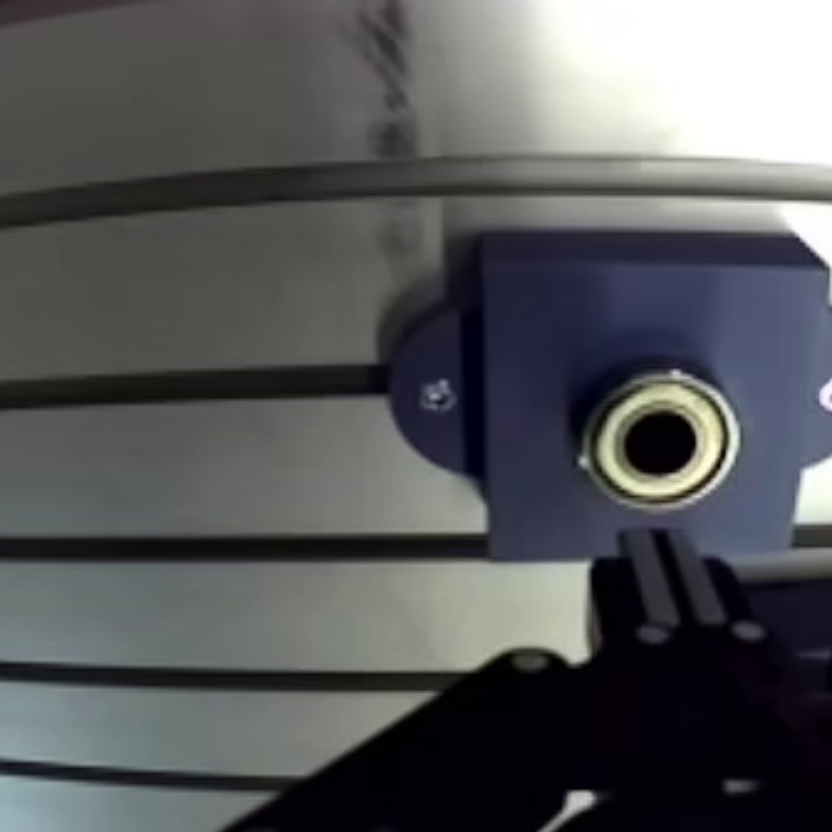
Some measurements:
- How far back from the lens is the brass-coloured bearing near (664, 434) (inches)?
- Approx. 8.0 in.
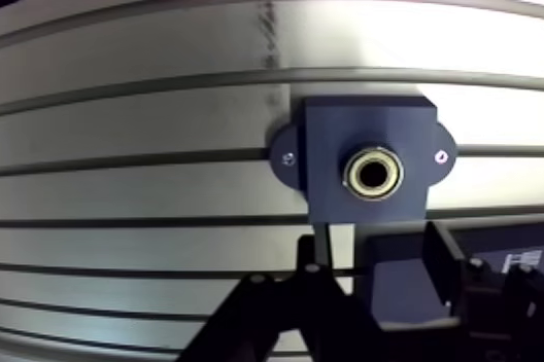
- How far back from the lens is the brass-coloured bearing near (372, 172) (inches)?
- Approx. 8.8 in.
